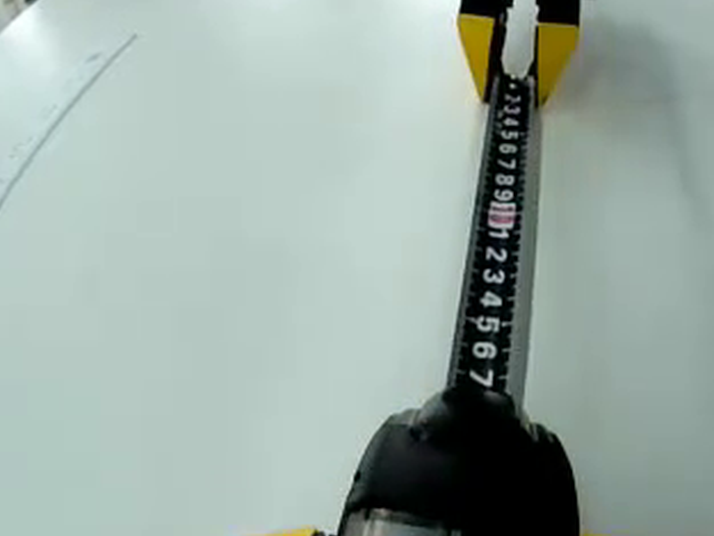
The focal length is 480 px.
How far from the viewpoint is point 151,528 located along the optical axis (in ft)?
0.556

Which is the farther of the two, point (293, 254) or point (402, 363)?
point (293, 254)

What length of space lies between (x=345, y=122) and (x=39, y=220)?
0.245 m

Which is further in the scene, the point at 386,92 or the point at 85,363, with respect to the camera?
the point at 386,92

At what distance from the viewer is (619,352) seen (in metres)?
0.166

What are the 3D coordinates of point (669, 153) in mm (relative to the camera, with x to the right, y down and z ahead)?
(166, -67, 216)

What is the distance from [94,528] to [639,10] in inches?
19.98

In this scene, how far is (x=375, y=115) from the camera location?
0.904ft

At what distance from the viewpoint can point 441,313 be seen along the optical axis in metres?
0.194

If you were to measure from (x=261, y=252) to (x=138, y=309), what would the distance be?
74mm

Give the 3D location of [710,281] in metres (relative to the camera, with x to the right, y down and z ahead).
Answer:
(0.156, 0.003, 0.172)

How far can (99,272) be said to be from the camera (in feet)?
0.845

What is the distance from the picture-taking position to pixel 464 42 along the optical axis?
0.799ft

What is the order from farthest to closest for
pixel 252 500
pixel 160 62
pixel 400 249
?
pixel 160 62, pixel 400 249, pixel 252 500

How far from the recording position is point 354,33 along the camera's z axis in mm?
342

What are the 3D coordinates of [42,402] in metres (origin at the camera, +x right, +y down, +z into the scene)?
(-0.179, 0.067, 0.218)

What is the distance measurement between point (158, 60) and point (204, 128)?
6.63 inches

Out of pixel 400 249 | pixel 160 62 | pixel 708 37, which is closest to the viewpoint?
pixel 400 249

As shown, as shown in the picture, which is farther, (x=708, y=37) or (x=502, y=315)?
(x=708, y=37)

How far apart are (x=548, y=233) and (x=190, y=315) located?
0.172 meters

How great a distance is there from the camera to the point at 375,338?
0.639 feet

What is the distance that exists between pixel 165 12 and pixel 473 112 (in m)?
0.445

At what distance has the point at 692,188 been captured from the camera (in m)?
0.201
